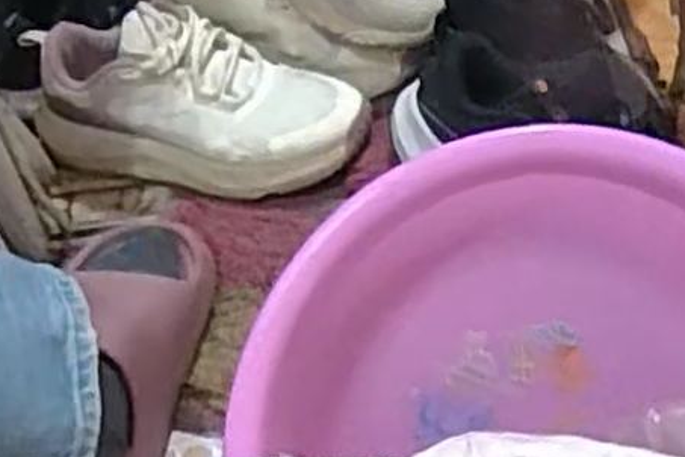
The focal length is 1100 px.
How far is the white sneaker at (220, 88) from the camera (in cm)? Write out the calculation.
Opposite edges: (40, 69), (366, 133)
Actual span parallel to the image plane ≈ 24.7 cm
Apparent span = sqrt((366 - 40)^2 + (133 - 69)^2) = 332 px
Depth = focal length * actual span / apparent span = 1100 * 24.7 / 332 = 81.8 cm
